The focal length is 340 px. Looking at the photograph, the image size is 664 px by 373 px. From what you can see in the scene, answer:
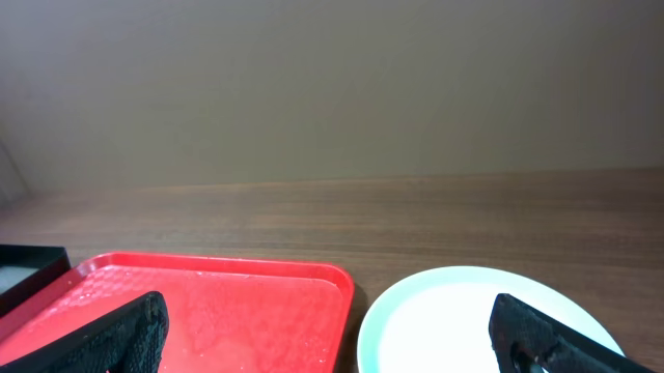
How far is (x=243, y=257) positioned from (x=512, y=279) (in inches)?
12.72

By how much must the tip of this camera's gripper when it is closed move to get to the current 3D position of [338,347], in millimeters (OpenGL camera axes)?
(9, -105, -194)

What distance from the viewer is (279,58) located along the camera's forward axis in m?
0.573

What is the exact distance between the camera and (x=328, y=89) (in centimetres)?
57.7

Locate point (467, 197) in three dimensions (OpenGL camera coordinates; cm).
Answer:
(21.2, -1.9, -51.6)

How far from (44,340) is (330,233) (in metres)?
0.349

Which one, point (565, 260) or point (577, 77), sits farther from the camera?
point (577, 77)

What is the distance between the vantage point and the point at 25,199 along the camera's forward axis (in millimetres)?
816

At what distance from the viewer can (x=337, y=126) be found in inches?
23.71

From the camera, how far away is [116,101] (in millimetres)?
688

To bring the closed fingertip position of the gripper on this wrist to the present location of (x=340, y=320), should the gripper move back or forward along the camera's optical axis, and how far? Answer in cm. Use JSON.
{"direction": "forward", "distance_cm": 22.3}

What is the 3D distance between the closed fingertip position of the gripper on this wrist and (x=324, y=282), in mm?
300

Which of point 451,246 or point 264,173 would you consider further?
point 264,173

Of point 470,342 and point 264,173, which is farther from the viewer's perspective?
point 264,173

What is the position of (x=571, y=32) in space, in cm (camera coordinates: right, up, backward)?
(33.8, 21.3, -46.4)

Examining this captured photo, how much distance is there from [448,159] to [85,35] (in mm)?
719

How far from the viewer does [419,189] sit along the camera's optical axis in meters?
0.563

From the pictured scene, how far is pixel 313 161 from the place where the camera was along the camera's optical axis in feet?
2.112

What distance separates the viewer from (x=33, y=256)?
1.642 ft

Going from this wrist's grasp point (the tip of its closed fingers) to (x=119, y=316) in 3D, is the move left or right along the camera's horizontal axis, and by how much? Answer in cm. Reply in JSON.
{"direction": "left", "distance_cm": 4.7}

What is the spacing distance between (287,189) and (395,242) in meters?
0.272

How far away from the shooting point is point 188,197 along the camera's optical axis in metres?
0.677

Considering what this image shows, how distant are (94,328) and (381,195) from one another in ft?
1.686

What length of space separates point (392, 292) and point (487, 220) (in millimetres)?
220

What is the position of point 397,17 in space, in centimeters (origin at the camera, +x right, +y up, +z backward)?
(10.4, 25.4, -50.5)

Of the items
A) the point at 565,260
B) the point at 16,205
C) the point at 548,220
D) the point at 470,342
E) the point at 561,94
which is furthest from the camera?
the point at 16,205

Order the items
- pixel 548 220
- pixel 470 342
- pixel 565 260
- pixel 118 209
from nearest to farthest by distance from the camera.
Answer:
1. pixel 470 342
2. pixel 565 260
3. pixel 548 220
4. pixel 118 209
